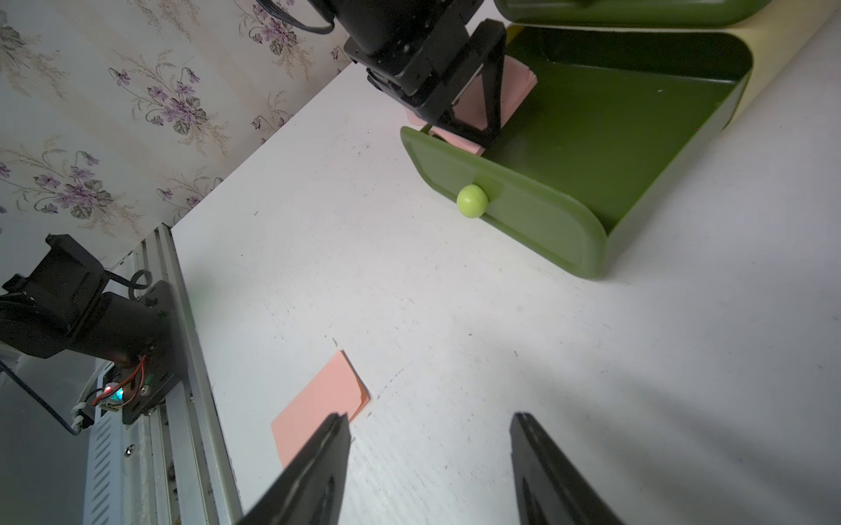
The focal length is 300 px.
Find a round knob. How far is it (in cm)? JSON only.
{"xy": [471, 199], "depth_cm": 22.0}
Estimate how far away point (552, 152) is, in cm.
26.4
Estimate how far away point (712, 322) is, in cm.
16.2
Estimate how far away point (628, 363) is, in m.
0.17
